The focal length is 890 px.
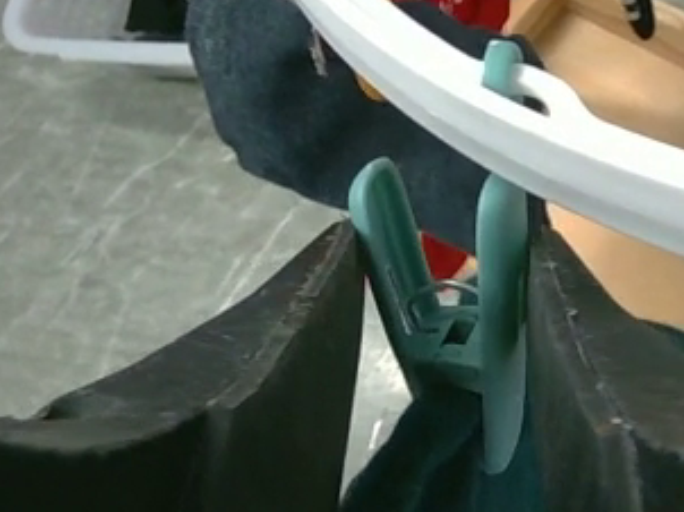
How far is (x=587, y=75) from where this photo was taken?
2.100 ft

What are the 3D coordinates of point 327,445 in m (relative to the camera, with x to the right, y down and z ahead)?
(-0.001, 0.023, 0.114)

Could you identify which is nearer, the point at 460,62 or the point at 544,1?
the point at 460,62

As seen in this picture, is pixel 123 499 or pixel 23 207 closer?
pixel 123 499

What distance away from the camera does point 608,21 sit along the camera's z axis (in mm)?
635

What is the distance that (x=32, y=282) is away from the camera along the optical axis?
29.39 inches

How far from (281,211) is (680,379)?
24.34 inches

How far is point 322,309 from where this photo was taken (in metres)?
0.11

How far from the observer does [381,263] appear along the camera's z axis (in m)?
0.14

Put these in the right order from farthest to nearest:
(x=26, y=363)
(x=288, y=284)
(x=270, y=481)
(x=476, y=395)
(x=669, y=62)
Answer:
(x=26, y=363) > (x=669, y=62) > (x=476, y=395) > (x=288, y=284) > (x=270, y=481)

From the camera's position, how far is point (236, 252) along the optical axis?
0.69 meters

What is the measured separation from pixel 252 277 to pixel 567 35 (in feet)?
0.99

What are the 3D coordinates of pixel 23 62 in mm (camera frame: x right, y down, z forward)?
(-286, -177, 836)

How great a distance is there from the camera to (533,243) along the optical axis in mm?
131

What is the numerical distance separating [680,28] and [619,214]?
1.723ft

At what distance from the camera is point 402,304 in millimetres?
148

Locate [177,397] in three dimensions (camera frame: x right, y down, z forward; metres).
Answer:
(-0.014, 0.012, 0.083)

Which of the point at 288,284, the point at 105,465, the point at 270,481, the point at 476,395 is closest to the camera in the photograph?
the point at 105,465

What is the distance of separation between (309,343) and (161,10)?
71.1 cm

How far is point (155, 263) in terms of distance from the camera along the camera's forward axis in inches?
28.14

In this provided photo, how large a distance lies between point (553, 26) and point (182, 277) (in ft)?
1.12

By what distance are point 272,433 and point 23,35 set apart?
2.224ft

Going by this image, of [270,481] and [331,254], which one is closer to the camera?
[270,481]
